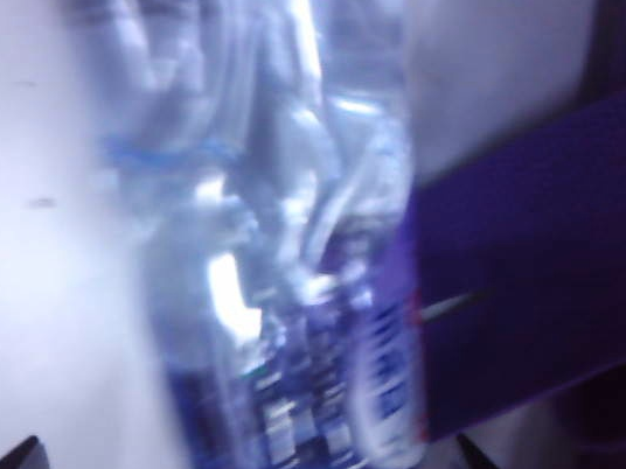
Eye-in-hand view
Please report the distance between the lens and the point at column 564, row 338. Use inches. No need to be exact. 5
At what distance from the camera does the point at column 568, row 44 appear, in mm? 134
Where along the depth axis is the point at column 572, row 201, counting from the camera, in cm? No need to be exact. 11
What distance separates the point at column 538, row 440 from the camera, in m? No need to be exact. 0.20
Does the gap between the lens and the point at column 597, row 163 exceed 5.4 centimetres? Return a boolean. True
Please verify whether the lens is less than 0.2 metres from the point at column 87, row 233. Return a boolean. True
